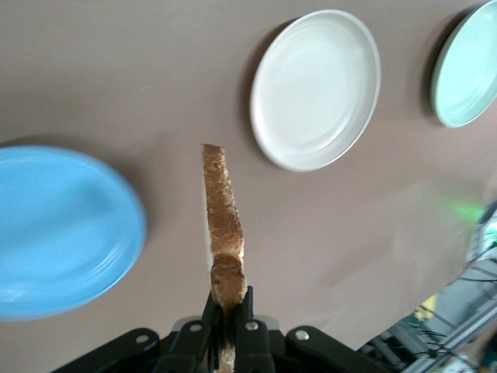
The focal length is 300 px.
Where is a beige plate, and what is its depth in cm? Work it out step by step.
Pixel: (314, 89)
Edges: (278, 165), (352, 15)
Size in pixels = √((352 - 278)² + (165 - 15)²) = 167 px
True size ≈ 20.3 cm
Depth = focal length × true size / size in pixels = 300 × 20.3 / 167 = 36.5 cm
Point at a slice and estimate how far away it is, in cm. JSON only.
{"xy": [221, 225], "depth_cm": 15.1}
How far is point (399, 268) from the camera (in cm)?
74.2
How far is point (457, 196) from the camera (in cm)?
72.1
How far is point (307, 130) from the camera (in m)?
0.414
